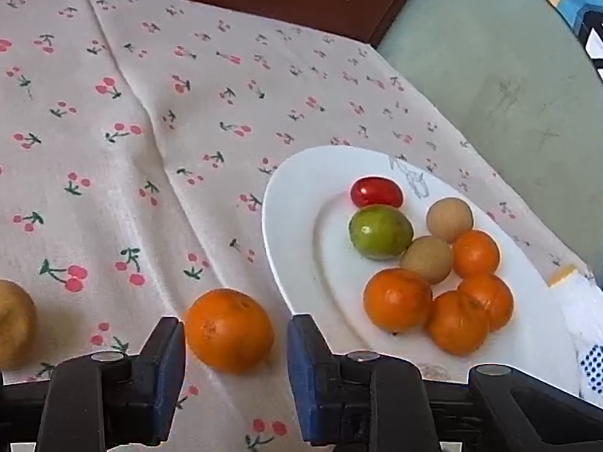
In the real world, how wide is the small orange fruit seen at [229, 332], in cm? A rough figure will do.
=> 3 cm
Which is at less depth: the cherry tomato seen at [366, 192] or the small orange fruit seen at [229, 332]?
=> The small orange fruit
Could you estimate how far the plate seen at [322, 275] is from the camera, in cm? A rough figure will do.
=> 26 cm
